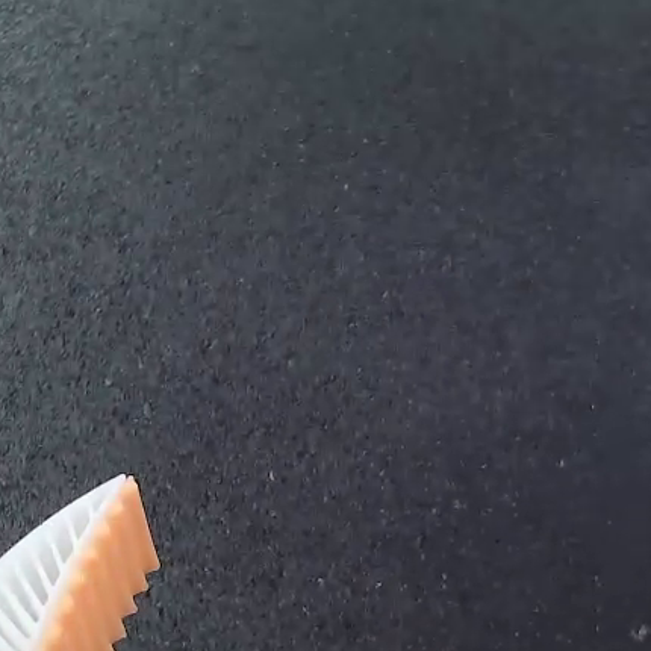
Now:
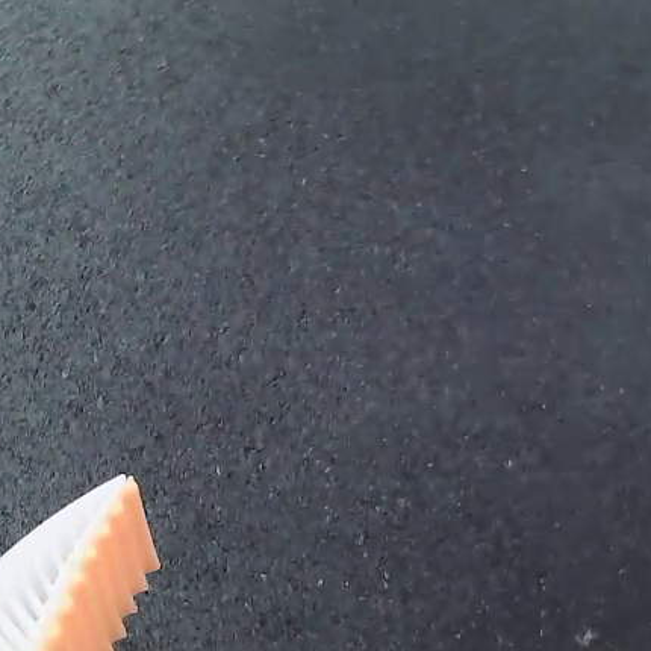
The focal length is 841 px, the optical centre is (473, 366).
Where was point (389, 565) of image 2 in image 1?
[447, 566]
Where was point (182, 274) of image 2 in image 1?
[226, 280]
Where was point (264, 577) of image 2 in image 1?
[321, 581]
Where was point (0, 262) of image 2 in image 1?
[36, 269]
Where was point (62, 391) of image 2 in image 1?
[106, 398]
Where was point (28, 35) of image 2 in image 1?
[53, 40]
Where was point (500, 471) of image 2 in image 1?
[553, 471]
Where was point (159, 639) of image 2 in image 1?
[215, 646]
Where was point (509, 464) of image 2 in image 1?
[561, 464]
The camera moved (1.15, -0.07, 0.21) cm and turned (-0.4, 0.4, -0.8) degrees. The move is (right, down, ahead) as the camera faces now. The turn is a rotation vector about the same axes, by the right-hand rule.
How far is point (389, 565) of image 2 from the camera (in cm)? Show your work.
Same point in image 1: (447, 566)
Lens distortion: small
Corrected for the turn = (447, 566) rotated by (0.4, -0.4, 0.8) degrees = (438, 559)
Parallax in x = 438 - 389 = 49 px
Pixels from centre = 438 - 473 = -35 px
Depth = (focal length * move right - pixels from centre * move ahead) / parallax = (841 * 1.15 - (-35) * 0.21) / 49 = (967.15 - (-7.35)) / 49 = 974.5 / 49 = 19.9 cm
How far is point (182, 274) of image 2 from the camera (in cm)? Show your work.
Same point in image 1: (226, 280)
Lens distortion: too large to triangulate
Depth by eye: about 21.5 cm
